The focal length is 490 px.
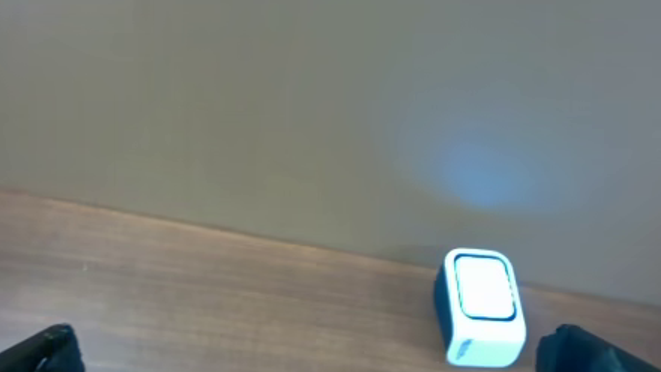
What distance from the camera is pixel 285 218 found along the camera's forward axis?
2.235ft

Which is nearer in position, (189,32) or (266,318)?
(189,32)

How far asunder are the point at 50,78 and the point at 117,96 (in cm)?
8.3

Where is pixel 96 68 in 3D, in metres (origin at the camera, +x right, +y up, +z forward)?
(-0.275, 0.138, 0.560)

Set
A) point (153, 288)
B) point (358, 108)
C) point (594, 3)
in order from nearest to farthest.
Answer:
point (594, 3) → point (358, 108) → point (153, 288)

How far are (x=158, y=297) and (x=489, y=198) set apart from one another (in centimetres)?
43.5

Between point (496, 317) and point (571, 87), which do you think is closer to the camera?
point (571, 87)

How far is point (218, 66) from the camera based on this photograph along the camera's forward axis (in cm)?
54.6

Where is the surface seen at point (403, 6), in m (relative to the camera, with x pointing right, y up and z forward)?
(0.073, 0.180, 0.488)

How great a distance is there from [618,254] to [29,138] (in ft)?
2.652

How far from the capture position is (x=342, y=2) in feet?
1.606

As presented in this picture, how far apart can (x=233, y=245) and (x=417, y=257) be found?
0.264 meters

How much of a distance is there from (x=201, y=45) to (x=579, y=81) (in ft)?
1.345

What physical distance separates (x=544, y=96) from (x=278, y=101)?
0.298 m

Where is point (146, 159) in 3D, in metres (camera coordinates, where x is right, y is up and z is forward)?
(-0.245, 0.035, 0.638)

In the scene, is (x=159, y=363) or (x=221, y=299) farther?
(x=221, y=299)

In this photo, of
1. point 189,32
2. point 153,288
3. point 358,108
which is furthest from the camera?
point 153,288

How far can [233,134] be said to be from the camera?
60.2 cm

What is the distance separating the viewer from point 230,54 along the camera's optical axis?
0.536 meters

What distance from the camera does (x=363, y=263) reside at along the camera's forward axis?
0.699 m

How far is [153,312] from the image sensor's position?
22.83 inches

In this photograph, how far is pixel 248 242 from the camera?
2.277 feet

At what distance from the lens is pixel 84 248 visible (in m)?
0.638
